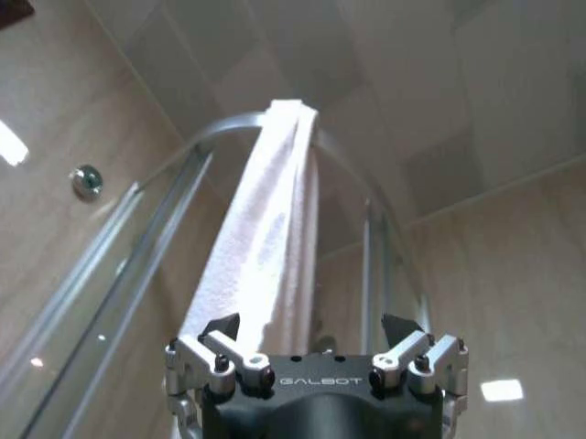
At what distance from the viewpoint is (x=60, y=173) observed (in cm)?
97.0

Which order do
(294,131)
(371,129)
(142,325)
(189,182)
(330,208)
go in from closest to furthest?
(294,131) < (189,182) < (142,325) < (371,129) < (330,208)

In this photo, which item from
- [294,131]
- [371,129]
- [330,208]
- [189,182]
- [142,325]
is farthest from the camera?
[330,208]

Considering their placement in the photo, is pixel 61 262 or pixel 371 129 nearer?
pixel 61 262

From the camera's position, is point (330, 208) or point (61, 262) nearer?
point (61, 262)

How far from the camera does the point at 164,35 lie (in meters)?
1.19

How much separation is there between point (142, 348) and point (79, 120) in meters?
0.66

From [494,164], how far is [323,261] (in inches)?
33.64

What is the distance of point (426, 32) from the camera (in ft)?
3.40

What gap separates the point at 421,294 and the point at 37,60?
1.51m

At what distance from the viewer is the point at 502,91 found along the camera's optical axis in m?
1.09

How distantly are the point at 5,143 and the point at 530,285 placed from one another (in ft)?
5.59

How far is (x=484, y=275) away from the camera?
3.682 ft

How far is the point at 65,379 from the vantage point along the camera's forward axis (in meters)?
0.54

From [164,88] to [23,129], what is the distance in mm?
524

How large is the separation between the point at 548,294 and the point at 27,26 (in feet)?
6.11

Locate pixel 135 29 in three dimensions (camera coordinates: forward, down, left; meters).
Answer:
(1.194, -0.587, 0.655)

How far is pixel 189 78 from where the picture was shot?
4.142 ft

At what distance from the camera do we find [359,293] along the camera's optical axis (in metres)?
1.39

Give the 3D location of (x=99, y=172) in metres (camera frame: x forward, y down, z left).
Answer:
(1.060, -0.136, 0.710)

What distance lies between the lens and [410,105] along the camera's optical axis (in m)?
1.17

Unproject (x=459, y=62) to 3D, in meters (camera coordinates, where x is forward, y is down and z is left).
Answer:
(1.065, -0.433, -0.583)

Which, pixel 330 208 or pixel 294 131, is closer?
pixel 294 131
